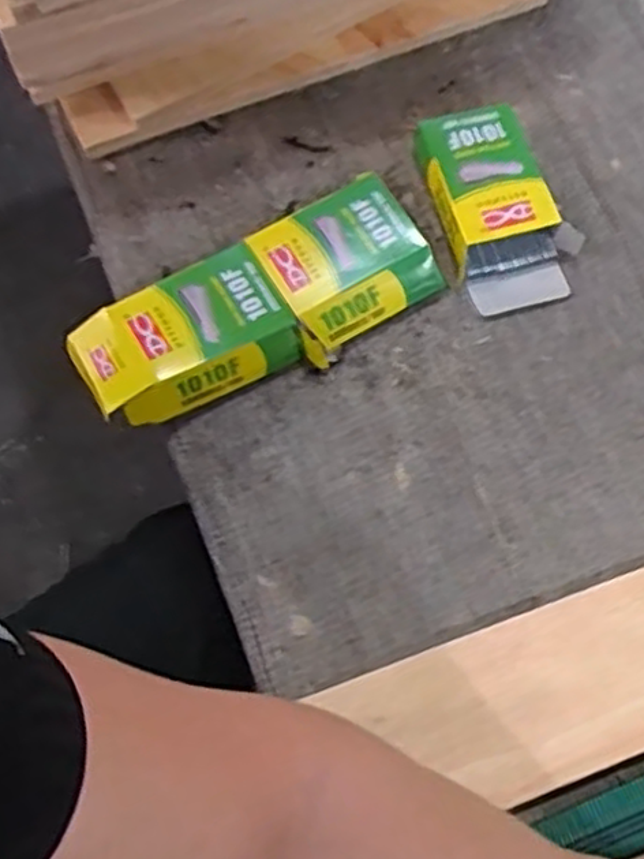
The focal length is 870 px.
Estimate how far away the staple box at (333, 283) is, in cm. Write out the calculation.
Edges: (285, 302), (419, 230)
Actual span: about 11.0 cm
Span in the image = sqrt((419 - 285)^2 + (302 - 230)^2) = 152 px
Depth = focal length * actual span / span in the image = 870 * 11.0 / 152 = 63.0 cm
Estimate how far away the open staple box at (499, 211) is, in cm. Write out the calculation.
Edges: (463, 111), (537, 307)
Actual span: about 15.6 cm
Span in the image = sqrt((537 - 463)^2 + (307 - 111)^2) = 210 px
Depth = focal length * actual span / span in the image = 870 * 15.6 / 210 = 64.6 cm
